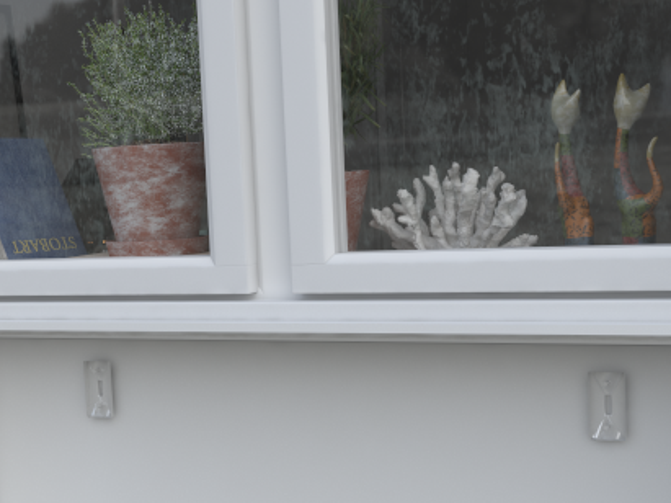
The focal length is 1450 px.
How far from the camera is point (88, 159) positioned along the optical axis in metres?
1.75

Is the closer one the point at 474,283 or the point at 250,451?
the point at 474,283

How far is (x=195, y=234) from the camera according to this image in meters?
1.70

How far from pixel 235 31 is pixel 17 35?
0.32 meters

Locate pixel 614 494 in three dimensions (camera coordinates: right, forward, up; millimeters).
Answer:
(306, 1638, -269)

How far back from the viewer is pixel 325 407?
1.77 m

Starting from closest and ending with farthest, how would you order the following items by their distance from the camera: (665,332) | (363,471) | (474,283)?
1. (665,332)
2. (474,283)
3. (363,471)

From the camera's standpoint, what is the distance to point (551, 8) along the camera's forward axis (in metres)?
1.51

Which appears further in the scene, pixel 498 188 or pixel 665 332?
pixel 498 188

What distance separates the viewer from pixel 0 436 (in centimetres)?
198

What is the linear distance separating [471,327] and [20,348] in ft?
2.38

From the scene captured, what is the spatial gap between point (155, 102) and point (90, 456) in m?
0.51

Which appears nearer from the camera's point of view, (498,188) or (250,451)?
(498,188)

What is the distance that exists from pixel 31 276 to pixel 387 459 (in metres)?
0.49

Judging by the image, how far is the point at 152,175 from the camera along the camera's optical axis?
5.63 feet

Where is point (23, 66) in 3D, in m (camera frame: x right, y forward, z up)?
(-0.39, 1.78, 0.23)

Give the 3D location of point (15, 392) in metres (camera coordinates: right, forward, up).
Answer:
(-0.44, 1.96, -0.19)

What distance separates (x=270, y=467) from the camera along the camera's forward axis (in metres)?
1.81

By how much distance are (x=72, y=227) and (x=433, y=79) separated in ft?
1.62

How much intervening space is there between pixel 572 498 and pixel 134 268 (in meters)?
0.57

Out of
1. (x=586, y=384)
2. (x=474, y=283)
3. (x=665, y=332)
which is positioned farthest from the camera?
(x=586, y=384)

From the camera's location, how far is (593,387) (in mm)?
1632

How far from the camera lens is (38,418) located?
1953 millimetres
